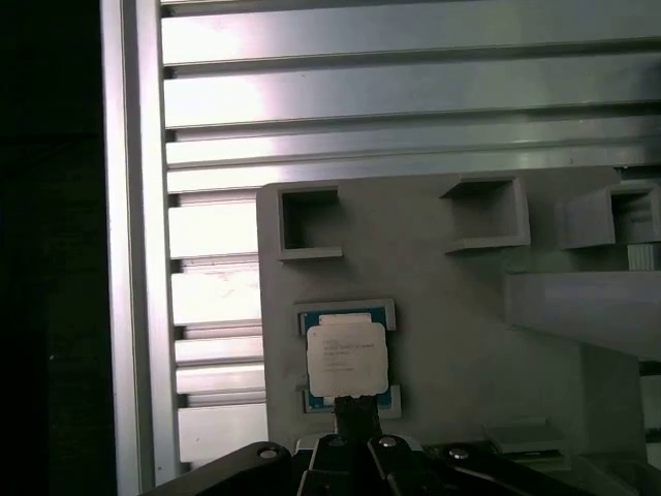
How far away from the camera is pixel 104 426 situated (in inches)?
41.86

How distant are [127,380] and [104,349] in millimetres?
975

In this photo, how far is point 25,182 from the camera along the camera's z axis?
1.09m

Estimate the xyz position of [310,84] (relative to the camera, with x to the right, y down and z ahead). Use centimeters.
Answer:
(-1.2, -10.4, 25.1)

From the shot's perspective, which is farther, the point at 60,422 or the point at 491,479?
the point at 60,422

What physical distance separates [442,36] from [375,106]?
62 mm

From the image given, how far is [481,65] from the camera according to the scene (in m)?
0.25

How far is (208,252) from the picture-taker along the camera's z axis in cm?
24.6

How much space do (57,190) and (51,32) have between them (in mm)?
431

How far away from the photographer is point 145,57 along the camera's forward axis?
0.25 metres

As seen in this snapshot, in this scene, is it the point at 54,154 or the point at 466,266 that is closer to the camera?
the point at 466,266

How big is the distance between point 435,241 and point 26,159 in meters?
1.25

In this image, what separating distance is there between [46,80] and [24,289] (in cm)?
56.8

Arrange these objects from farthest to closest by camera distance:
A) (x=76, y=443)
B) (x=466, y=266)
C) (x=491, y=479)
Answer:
1. (x=76, y=443)
2. (x=466, y=266)
3. (x=491, y=479)

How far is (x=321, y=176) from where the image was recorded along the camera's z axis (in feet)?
0.82

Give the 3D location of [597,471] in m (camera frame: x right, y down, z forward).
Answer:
(0.146, 0.119, 0.220)

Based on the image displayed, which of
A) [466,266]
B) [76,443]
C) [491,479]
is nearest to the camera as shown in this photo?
[491,479]

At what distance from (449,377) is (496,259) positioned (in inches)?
2.90

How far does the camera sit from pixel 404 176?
24.1cm

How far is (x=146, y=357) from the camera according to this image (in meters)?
0.24

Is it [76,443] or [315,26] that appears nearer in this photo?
[315,26]

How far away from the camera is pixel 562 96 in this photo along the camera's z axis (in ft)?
0.82

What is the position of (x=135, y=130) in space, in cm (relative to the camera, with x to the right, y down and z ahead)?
(-11.9, -7.5, 25.0)
